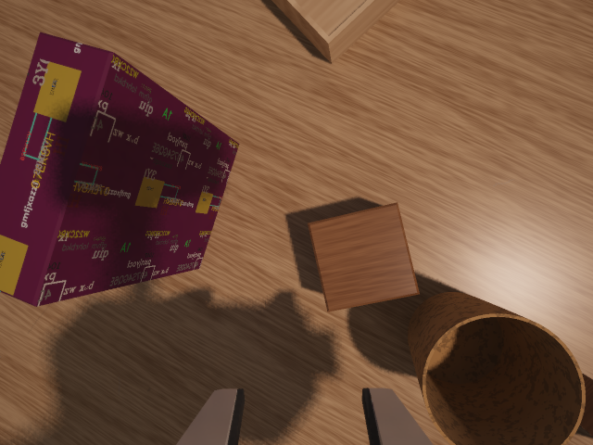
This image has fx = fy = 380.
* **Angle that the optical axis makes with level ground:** 80°
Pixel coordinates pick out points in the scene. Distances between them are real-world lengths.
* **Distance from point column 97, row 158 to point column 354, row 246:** 10.6 cm
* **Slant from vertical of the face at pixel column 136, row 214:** 0°
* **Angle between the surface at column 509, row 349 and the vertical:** 3°
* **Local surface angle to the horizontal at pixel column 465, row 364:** 0°
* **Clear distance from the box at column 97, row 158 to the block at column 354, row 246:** 5.7 cm
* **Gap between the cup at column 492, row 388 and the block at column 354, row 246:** 1.1 cm
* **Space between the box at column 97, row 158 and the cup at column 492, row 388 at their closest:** 11.8 cm
